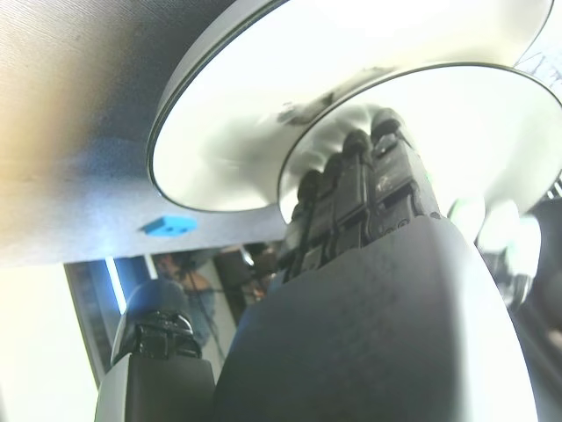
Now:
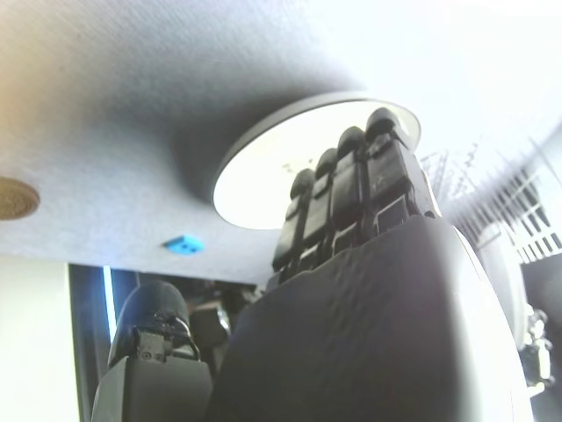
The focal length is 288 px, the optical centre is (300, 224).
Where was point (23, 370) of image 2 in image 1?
[30, 364]
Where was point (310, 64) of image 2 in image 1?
out of view
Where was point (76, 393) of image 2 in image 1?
[93, 379]
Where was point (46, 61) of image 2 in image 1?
out of view
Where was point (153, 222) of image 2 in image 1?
[108, 212]
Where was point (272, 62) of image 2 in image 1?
out of view
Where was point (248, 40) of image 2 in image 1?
out of view
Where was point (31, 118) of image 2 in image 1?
out of view
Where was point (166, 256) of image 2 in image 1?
[152, 239]
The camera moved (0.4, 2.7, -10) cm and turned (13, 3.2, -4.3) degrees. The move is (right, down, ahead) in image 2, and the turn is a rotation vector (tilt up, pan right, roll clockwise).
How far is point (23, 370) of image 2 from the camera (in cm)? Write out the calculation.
Match in image 1: (30, 364)
Lens distortion: too large to triangulate
Depth by eye ≈ 41.7 cm
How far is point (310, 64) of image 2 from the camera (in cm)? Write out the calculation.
Match in image 1: out of view, so can't triangulate
Depth by eye ≈ 17.7 cm
